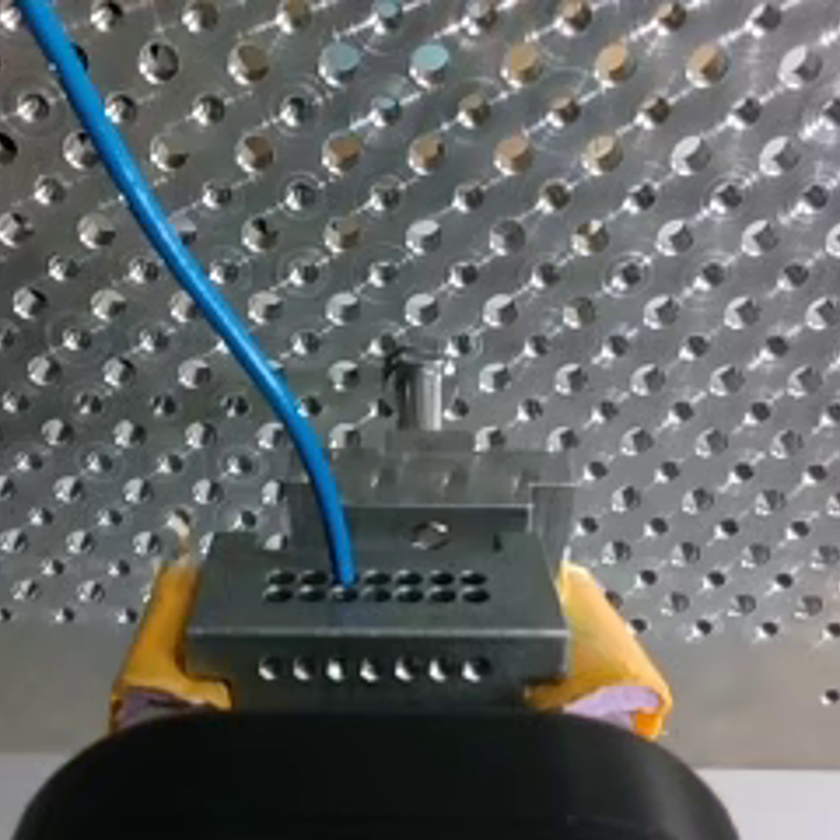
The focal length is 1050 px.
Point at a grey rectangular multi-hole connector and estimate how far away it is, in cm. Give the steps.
Position in the image: (435, 638)
Endpoints: (190, 623), (561, 615)
Apparent size = √((561 - 190)² + (623 - 615)²) = 371 px
Real size ≈ 4.1 cm
Distance = focal length × real size / apparent size = 1050 × 4.1 / 371 = 11.6 cm
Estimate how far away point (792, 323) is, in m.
0.27
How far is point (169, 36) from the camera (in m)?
0.23
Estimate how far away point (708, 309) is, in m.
0.27
